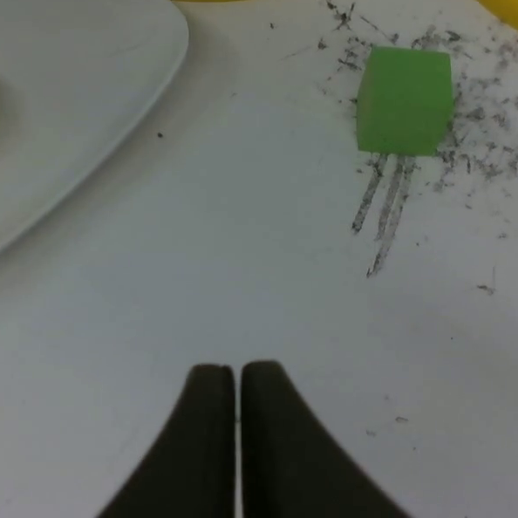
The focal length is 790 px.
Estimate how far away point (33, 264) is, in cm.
33.2
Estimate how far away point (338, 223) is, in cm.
34.8
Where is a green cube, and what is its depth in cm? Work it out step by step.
Position in the image: (405, 98)
Edges: (400, 155), (410, 50)
Apparent size = sqrt((410 - 400)**2 + (155 - 50)**2) = 105 px
Physical size ~ 4.7 cm
Distance from the camera = focal length * physical size / apparent size = 790 * 4.7 / 105 = 35.4 cm
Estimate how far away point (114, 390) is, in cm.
30.6
